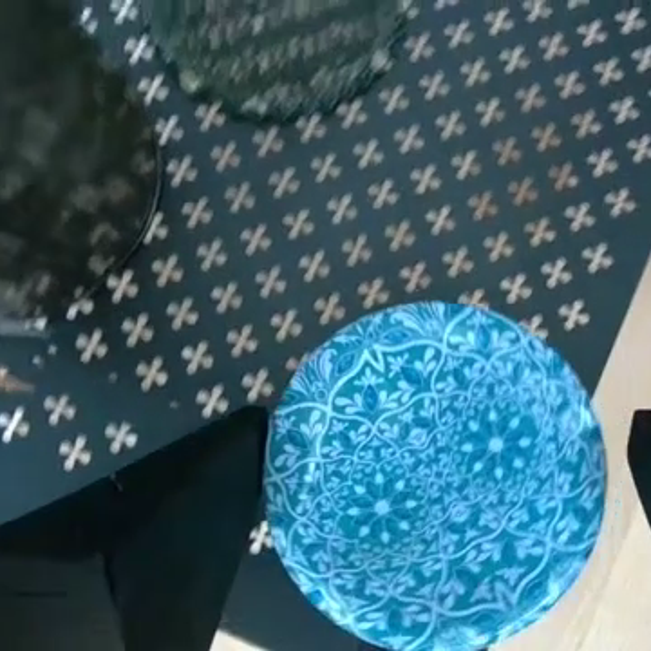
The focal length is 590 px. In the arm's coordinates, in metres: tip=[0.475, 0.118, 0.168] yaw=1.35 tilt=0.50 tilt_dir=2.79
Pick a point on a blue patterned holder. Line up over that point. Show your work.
Blue patterned holder: pixel (433, 474)
Spot straight below the gripper: (446, 433)
Error right in the image: about -0.004 m
Error up in the image: about -0.006 m
Image right, in the arm's axes = (cos(yaw), sin(yaw)) = (cos(1.35), sin(1.35)) = (0.219, 0.976)
Image up, in the arm's axes = (-sin(yaw), cos(yaw)) = (-0.976, 0.219)
Move = error right * image right + error up * image up = -0.004 * (0.219, 0.976) + (-0.006) * (-0.976, 0.219) = (0.005, -0.005) m
Target = tip + move = (0.475, 0.118) + (0.005, -0.005) = (0.480, 0.113) m
Length of the move = sqrt(0.005^2 + (-0.005)^2) = 0.007 m
Lined up already (within 0.02 m)? 0.007 < 0.02, so yes
